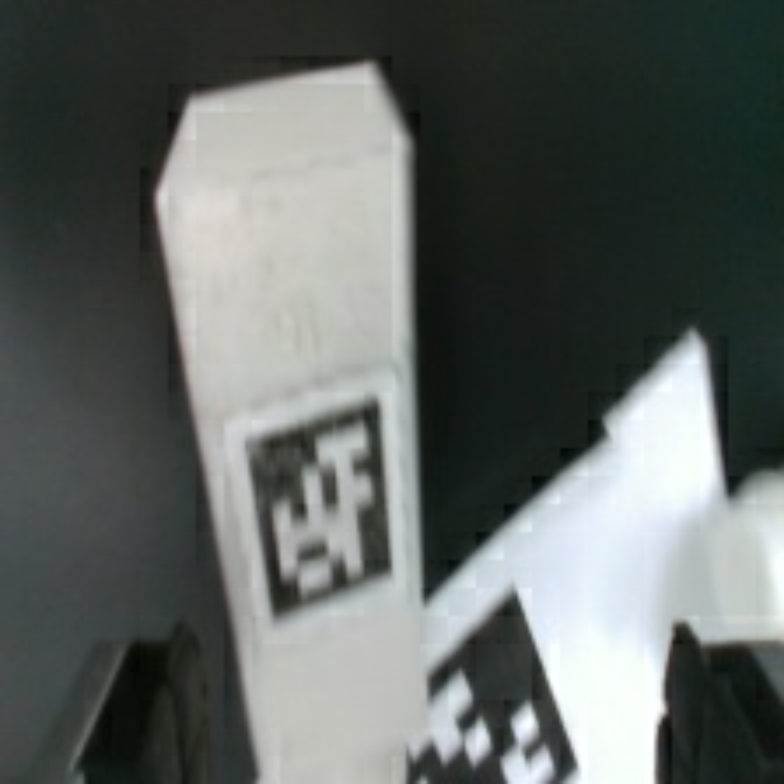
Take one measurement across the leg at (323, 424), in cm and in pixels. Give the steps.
Actual size ~ 3.1 cm
Edges: (199, 427), (416, 422)
Size in pixels = sqrt((416 - 199)**2 + (427 - 422)**2) = 217 px
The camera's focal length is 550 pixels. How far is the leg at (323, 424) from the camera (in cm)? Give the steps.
Depth = focal length * actual size / size in pixels = 550 * 3.1 / 217 = 7.9 cm
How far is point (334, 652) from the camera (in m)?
0.094
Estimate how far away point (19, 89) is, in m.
0.087
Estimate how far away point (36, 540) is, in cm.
10.9
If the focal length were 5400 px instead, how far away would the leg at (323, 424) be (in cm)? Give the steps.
Depth = focal length * actual size / size in pixels = 5400 * 3.1 / 217 = 77.1 cm
